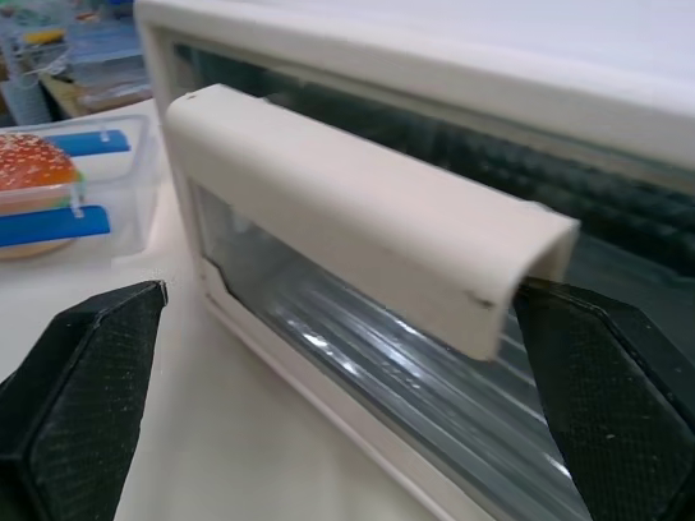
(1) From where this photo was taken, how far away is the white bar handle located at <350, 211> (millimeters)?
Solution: Somewhere near 105 mm.
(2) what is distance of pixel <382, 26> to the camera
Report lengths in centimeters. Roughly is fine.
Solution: Looks like 13 cm.
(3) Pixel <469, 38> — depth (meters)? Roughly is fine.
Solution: Its depth is about 0.11 m.
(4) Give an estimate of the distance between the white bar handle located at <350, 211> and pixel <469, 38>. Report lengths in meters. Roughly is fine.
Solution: Approximately 0.05 m.
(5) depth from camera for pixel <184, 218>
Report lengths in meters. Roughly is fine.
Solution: 0.25 m.
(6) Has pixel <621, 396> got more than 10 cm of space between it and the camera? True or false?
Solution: False.
